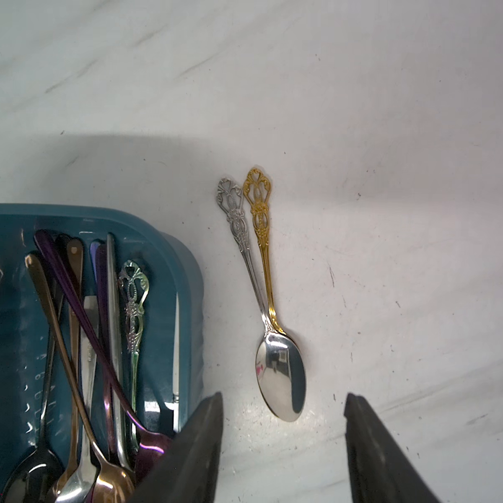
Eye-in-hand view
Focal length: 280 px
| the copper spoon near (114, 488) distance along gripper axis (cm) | 4.7 |
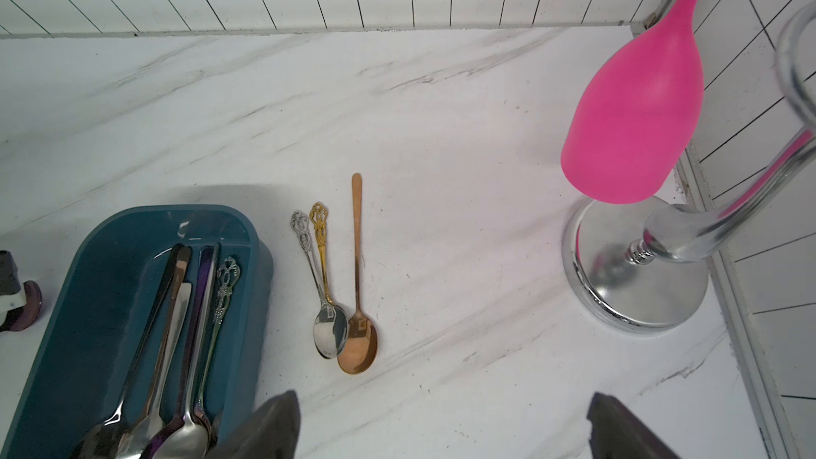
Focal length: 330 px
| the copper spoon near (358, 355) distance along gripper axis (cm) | 16.4 |
